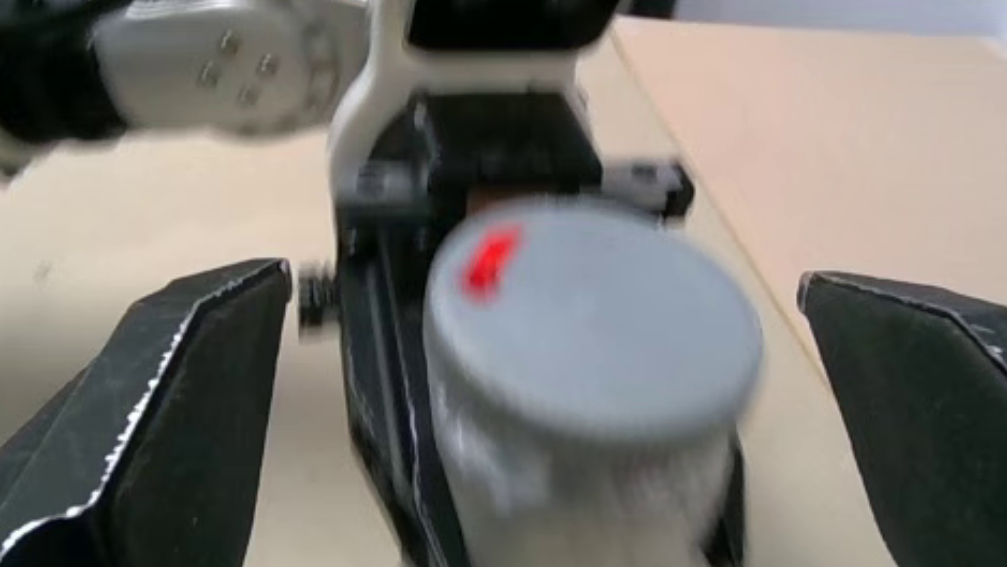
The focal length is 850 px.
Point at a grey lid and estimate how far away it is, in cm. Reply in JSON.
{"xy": [608, 336], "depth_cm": 10.9}
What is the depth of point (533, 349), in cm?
10.6
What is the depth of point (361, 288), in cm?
16.2
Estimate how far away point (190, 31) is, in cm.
22.5
